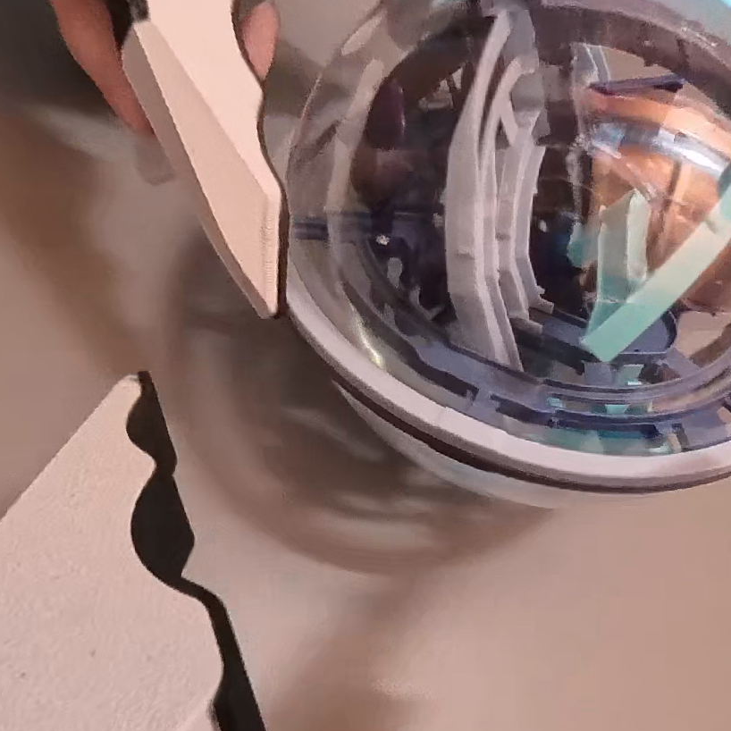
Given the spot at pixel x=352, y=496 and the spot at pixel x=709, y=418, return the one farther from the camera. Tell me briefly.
the spot at pixel x=352, y=496
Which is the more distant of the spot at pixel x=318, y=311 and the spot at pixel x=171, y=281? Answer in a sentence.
My answer is the spot at pixel x=171, y=281.
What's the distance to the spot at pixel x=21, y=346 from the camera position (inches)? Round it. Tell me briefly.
Estimated at 9 inches.
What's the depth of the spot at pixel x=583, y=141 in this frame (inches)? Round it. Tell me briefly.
Around 6 inches.
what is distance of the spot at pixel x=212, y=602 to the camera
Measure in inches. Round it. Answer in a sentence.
I'd say 3 inches.
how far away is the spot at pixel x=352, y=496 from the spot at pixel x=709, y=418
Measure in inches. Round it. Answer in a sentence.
They're about 5 inches apart.
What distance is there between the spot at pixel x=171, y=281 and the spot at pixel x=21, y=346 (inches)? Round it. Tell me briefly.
approx 2 inches
